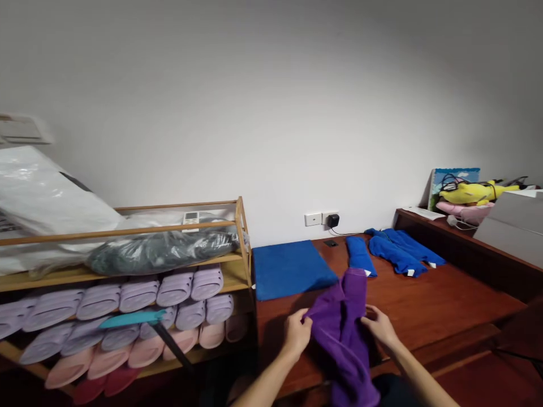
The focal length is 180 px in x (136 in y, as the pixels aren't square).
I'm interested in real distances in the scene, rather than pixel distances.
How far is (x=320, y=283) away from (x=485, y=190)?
0.894 meters

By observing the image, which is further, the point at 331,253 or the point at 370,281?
the point at 331,253

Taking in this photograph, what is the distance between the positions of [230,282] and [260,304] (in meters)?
0.175

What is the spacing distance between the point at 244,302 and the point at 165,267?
1.436 ft

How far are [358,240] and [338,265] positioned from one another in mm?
224

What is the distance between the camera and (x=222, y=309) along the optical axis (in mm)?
763

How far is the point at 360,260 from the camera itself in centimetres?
71.1

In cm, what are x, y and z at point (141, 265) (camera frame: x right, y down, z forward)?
(-33.5, 21.7, 55.5)

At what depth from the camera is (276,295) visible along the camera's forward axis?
1.983ft

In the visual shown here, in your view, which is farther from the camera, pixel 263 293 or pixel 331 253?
pixel 331 253

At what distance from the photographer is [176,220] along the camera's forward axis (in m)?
0.661

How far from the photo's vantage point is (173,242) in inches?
22.50

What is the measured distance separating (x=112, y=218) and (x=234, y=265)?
45.7 cm

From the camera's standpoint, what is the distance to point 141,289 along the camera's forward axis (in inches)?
27.97

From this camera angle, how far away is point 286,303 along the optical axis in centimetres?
56.0

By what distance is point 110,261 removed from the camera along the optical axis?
0.563 m

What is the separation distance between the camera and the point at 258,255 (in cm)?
82.2

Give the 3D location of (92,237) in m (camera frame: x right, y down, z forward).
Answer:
(-0.478, 0.122, 0.593)

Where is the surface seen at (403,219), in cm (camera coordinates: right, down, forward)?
(79.1, 13.1, 95.2)

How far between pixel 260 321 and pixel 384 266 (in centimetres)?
53.9
